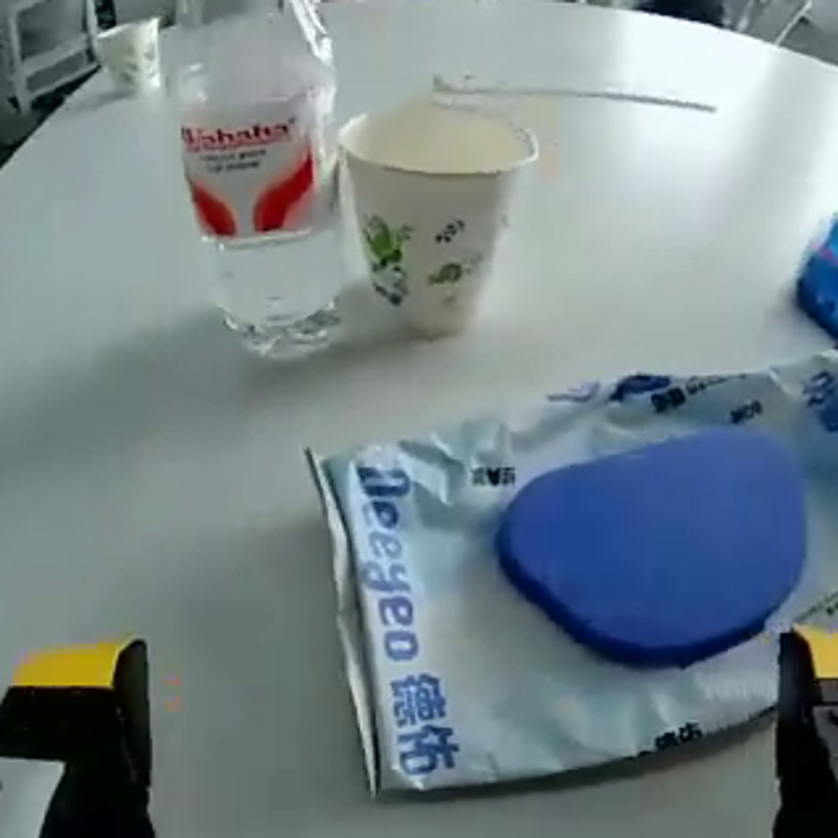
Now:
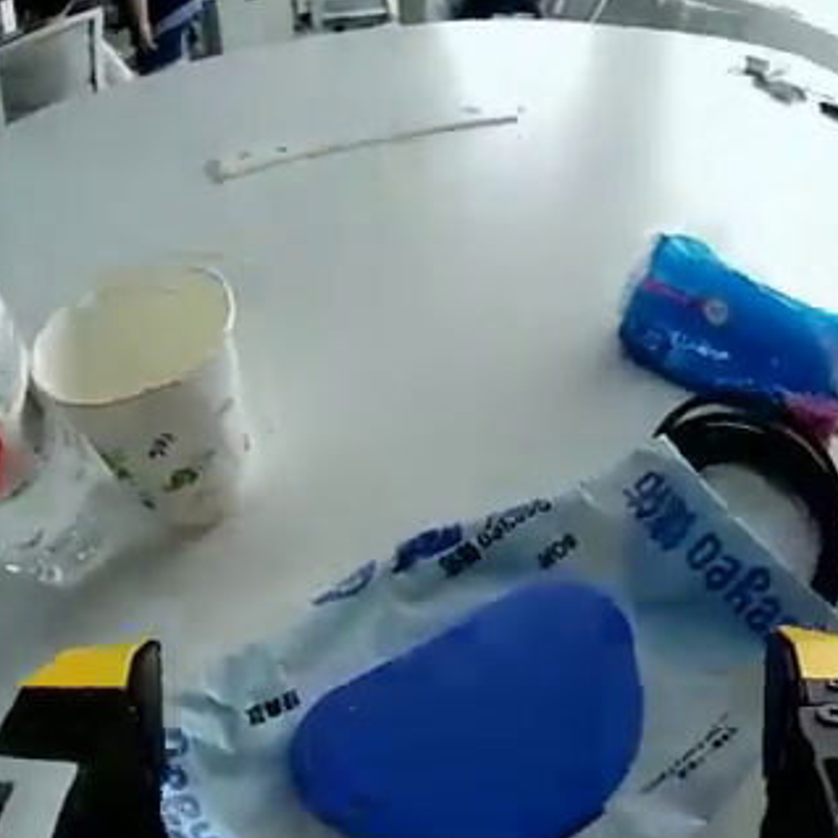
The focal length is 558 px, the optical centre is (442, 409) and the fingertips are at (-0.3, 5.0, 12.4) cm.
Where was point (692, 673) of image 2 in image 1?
out of view
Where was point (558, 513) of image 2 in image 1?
[750, 384]
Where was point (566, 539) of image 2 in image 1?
[754, 405]
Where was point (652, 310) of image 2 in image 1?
[823, 275]
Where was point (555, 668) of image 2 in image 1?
[740, 494]
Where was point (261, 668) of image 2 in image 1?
[493, 436]
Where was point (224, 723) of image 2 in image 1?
[448, 477]
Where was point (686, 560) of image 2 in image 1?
out of view
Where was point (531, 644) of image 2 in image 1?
[718, 476]
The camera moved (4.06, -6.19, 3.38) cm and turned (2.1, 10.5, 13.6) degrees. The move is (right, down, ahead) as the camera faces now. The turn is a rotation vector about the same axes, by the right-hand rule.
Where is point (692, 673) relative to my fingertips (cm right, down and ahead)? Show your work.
In image 1: out of view, so can't triangulate
Estimated depth ≈ 14.6 cm
Right of the camera ≈ 7.7 cm
Down from the camera ≈ 8.2 cm
Offset = (right, down, depth) - fingertips = (7.7, 8.2, 14.6) - (-0.3, 5.0, 12.4) = (8.0, 3.2, 2.2) cm
Between the fingers? no
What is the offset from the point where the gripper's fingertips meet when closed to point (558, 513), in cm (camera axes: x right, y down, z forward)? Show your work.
In image 1: (750, 384)
Lens distortion: too large to triangulate
Estimated depth ≈ 18.3 cm
Right of the camera = (x - centre x) × depth / focal length = (558 - 442) × 18.3 / 558 = 3.8 cm
Down from the camera = (y - centre y) × depth / focal length = (513 - 409) × 18.3 / 558 = 3.4 cm
Offset = (right, down, depth) - fingertips = (3.8, 3.4, 18.3) - (-0.3, 5.0, 12.4) = (4.1, -1.6, 5.9) cm
Between the fingers? no
